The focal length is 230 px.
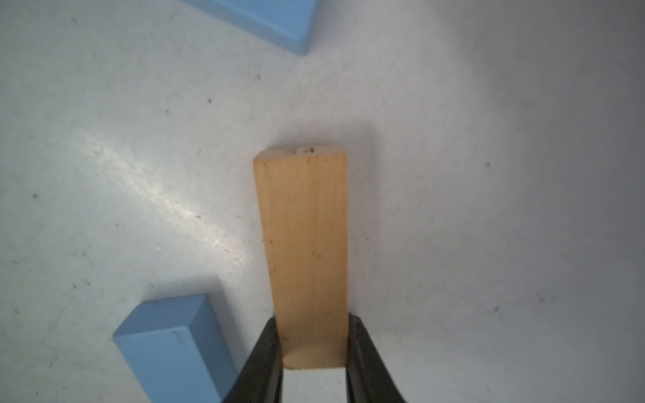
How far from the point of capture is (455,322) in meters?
0.097

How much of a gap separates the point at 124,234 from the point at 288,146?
0.064 meters

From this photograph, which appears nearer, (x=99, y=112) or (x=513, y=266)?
(x=99, y=112)

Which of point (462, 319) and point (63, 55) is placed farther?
point (462, 319)

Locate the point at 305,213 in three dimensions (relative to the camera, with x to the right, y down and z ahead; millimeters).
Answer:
(-3, 3, 64)

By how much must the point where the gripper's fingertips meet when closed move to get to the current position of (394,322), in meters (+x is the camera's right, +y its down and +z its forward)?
(0.032, -0.003, 0.001)

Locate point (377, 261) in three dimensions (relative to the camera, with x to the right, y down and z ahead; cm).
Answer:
(2.3, 2.1, 8.5)

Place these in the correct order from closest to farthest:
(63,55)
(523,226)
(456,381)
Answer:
1. (63,55)
2. (523,226)
3. (456,381)

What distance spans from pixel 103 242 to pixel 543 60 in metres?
0.149

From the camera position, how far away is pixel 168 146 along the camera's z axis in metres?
0.069

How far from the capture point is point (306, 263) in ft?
0.227

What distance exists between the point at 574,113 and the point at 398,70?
0.188ft

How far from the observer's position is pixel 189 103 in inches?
2.57

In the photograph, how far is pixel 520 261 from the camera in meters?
0.087

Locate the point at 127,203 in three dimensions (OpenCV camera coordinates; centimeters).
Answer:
(-6.3, 0.0, 7.5)

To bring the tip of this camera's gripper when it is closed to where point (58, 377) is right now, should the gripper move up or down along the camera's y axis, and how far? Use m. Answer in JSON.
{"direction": "down", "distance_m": 0.023}

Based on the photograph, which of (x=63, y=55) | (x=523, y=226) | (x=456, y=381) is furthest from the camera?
(x=456, y=381)

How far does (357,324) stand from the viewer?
85 millimetres

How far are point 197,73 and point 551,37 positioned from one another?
99 millimetres

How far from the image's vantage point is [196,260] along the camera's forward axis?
0.272ft

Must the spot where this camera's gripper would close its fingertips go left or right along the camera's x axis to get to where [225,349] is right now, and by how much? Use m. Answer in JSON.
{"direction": "left", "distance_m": 0.040}

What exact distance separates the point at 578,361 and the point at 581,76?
0.121 meters

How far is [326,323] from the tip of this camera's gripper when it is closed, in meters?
0.022

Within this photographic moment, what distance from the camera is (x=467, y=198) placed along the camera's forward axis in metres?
0.078

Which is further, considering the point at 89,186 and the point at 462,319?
the point at 462,319

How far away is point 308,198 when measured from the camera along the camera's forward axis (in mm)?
62
